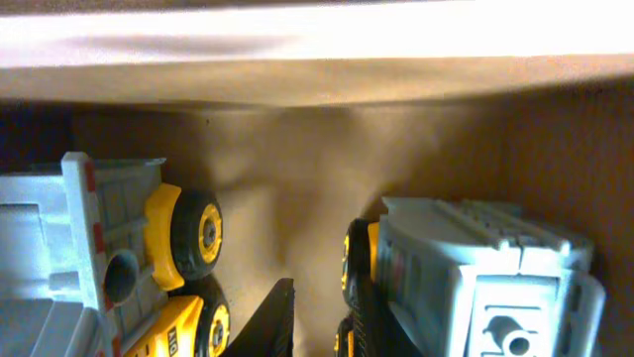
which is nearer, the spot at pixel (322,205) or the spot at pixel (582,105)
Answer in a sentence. In the comparison between the spot at pixel (322,205) and the spot at pixel (582,105), the closer to the camera is the spot at pixel (582,105).
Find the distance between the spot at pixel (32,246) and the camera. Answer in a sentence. The spot at pixel (32,246) appears at a camera distance of 7.8 cm.
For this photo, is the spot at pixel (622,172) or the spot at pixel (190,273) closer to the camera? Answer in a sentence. Comparing the spot at pixel (622,172) and the spot at pixel (190,273), the smaller distance from the camera belongs to the spot at pixel (622,172).
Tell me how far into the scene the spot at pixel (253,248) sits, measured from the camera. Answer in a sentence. The camera is separated from the spot at pixel (253,248) by 14.3 cm.
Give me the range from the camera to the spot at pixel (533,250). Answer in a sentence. The spot at pixel (533,250) appears at a camera distance of 7.4 cm.
